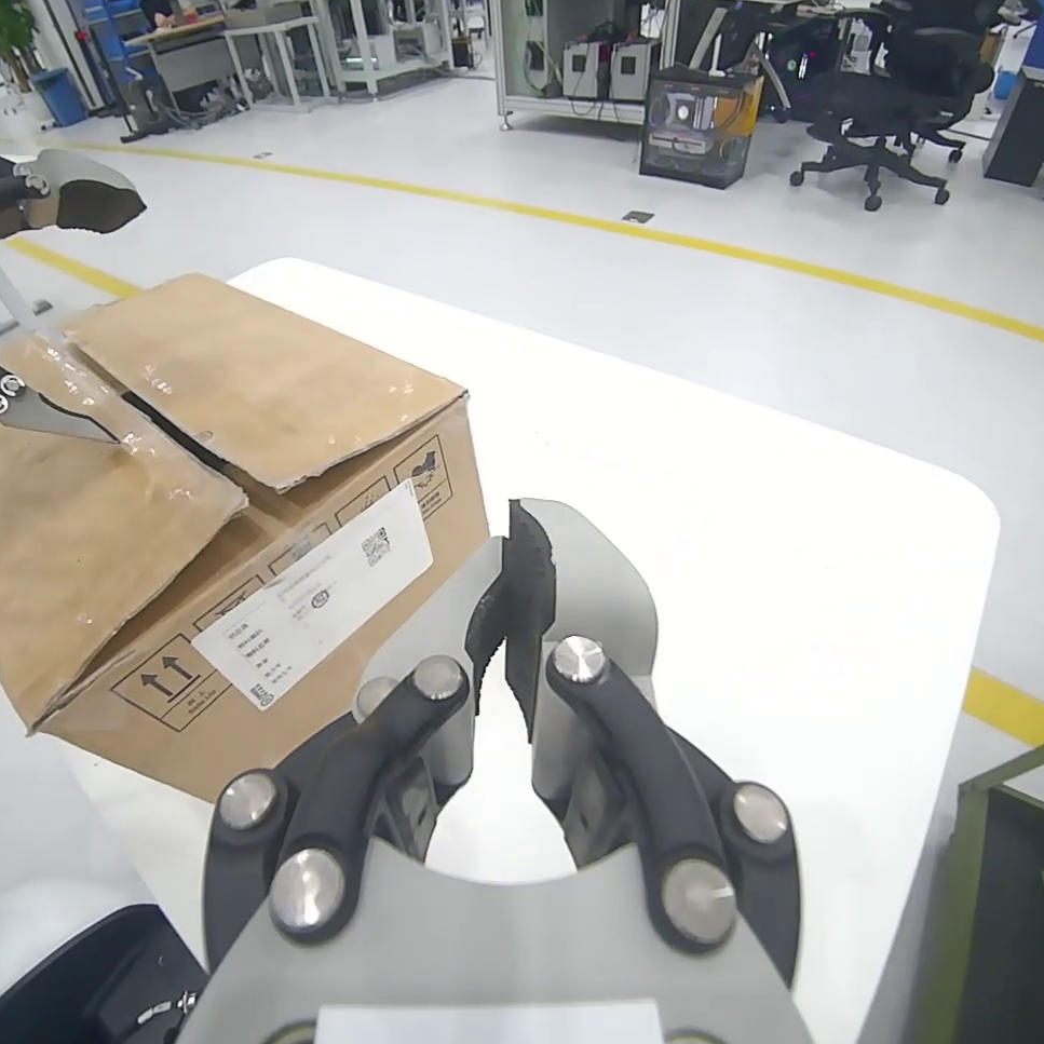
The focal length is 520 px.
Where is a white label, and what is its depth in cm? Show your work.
Pixel: (320, 606)
Edges: (225, 677), (424, 528)
Size in the image = sqrt((424 - 225)^2 + (677 - 528)^2) = 249 px
Real size ≈ 12.5 cm
Depth = focal length * real size / size in the image = 520 * 12.5 / 249 = 26.1 cm
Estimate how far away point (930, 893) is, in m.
0.720
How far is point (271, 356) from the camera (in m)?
0.314
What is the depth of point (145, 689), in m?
0.214
